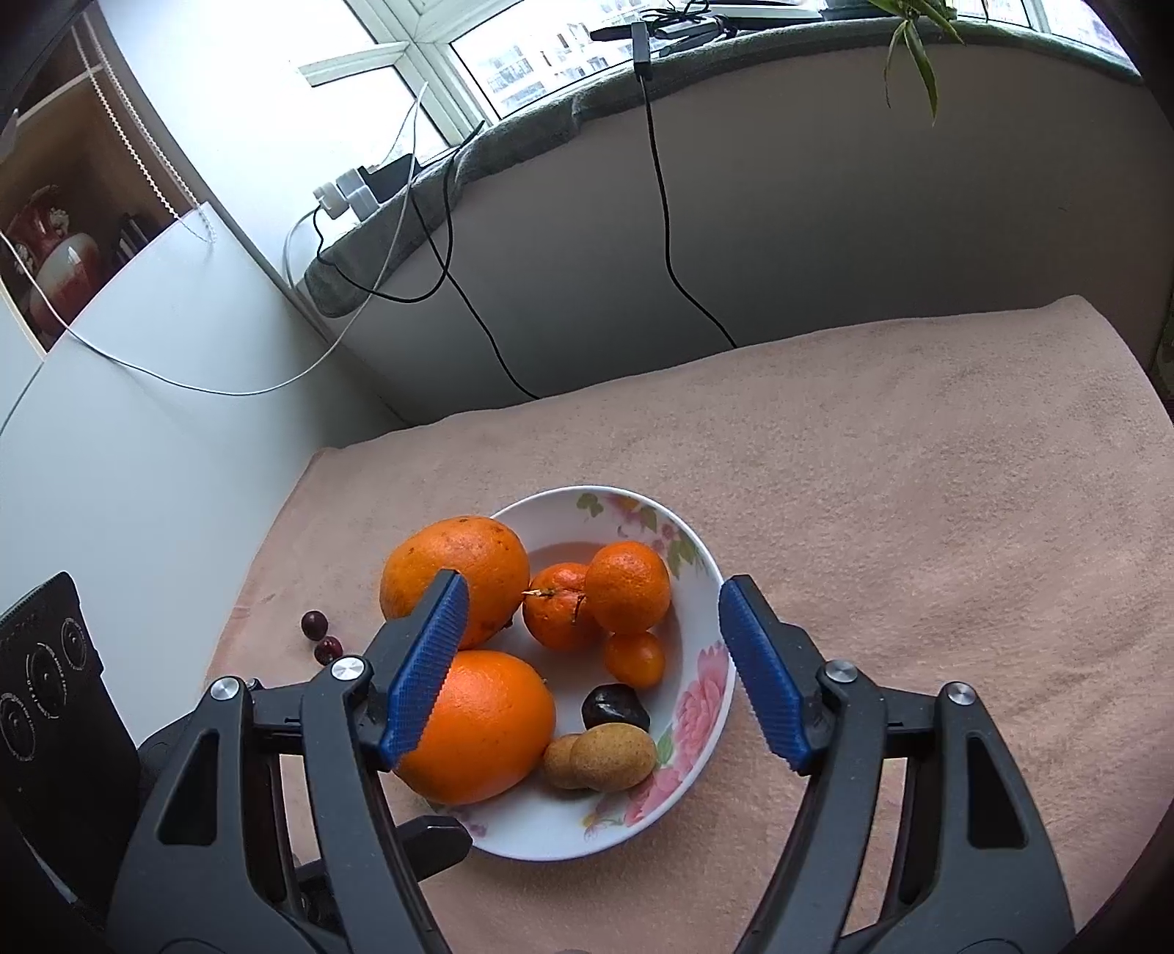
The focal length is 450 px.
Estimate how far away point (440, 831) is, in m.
0.08
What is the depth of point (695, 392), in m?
0.28
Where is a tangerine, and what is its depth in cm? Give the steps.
Pixel: (556, 614)
Endpoints: (548, 566), (570, 651)
Size in pixels = √((570 − 548)² + (651 − 566)²) = 88 px
True size ≈ 3.9 cm
Distance from the camera = focal length × true size / size in pixels = 450 × 3.9 / 88 = 19.9 cm
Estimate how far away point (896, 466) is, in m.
0.18
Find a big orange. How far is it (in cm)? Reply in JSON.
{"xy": [491, 723], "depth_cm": 14.0}
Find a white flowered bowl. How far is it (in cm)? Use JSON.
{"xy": [532, 823], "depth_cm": 13.6}
